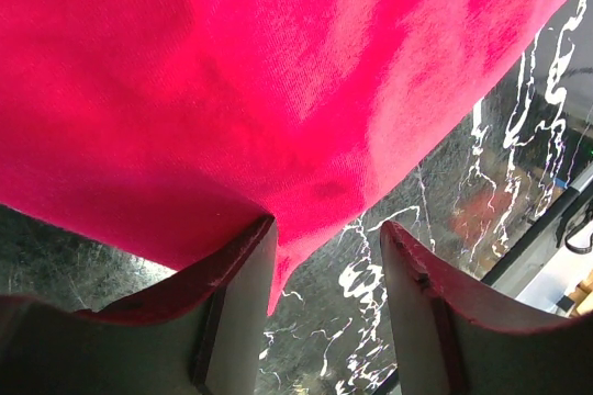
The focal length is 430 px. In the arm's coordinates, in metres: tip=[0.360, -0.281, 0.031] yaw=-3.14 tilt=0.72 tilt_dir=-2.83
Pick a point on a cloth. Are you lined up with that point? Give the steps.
Cloth: at (196, 70)
Spot straight below the gripper: (325, 228)
Offset right in the image ≈ -0.034 m
Offset up in the image ≈ 0.067 m
Image right, in the arm's axes = (cos(yaw), sin(yaw)) = (cos(-3.14), sin(-3.14)) = (-1.000, -0.002)
Image up, in the arm's axes = (-sin(yaw), cos(yaw)) = (0.002, -1.000)
Move = offset right · image right + offset up · image up = -0.034 · (-1.000, -0.002) + 0.067 · (0.002, -1.000) = (0.034, -0.067) m
Goal = tip + move = (0.360, -0.281) + (0.034, -0.067) = (0.394, -0.348) m
Distance to move = √(0.034² + (-0.067)²) = 0.075 m
Lined up (within 0.02 m)? 0.075 ≥ 0.02, so no
